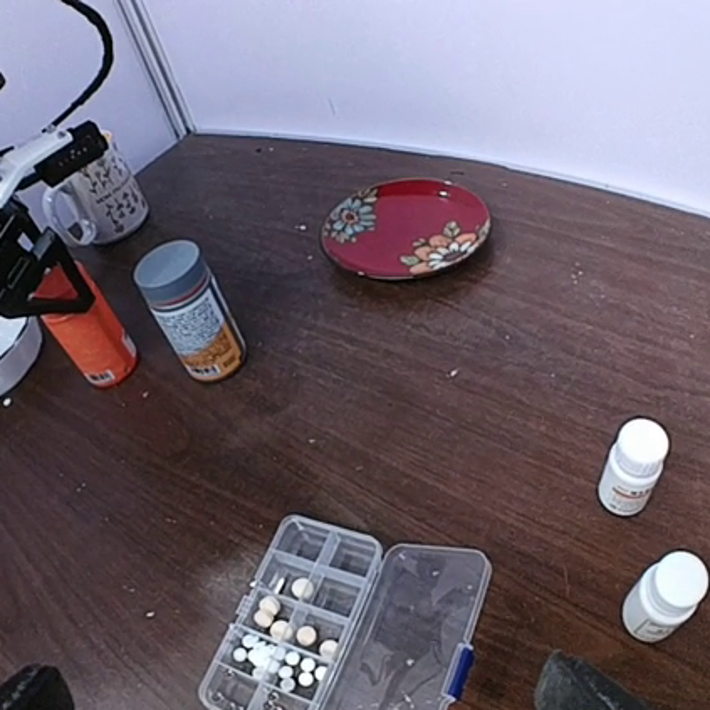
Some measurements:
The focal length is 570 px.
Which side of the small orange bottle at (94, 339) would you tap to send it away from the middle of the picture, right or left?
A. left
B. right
B
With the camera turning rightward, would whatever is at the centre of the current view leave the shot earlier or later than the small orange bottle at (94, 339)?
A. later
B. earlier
A
